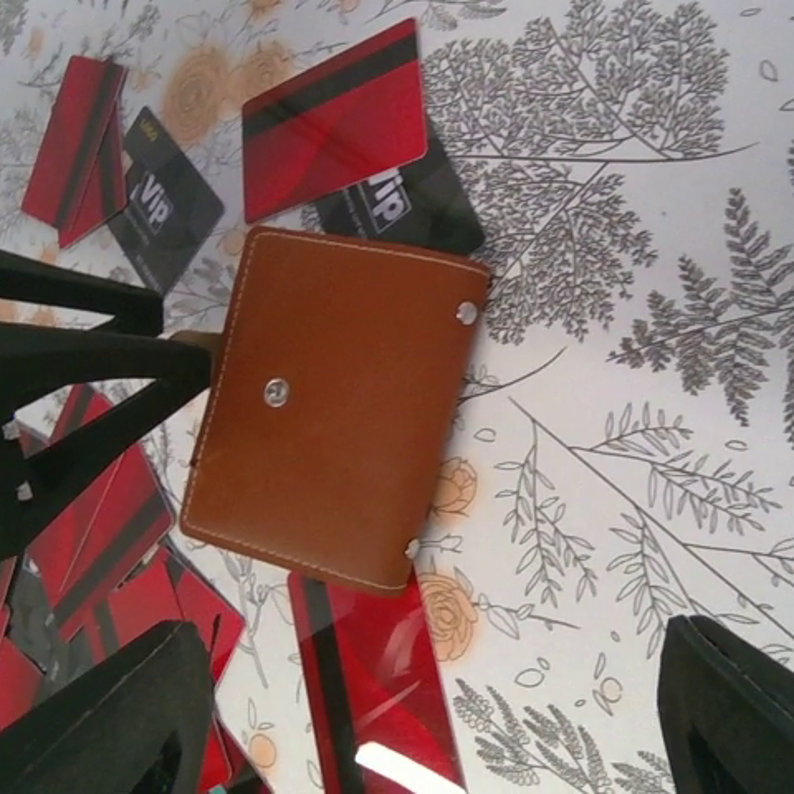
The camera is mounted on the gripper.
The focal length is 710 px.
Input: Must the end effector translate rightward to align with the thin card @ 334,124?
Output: no
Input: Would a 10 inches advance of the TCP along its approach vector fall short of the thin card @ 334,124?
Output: no
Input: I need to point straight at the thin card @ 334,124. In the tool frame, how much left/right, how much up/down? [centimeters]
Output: left 4.2 centimeters, up 5.2 centimeters
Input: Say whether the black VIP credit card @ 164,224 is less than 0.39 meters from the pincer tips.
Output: yes
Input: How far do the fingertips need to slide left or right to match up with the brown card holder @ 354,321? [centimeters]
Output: left 2.8 centimeters
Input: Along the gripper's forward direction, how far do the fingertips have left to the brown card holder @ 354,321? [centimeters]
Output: 13.8 centimeters
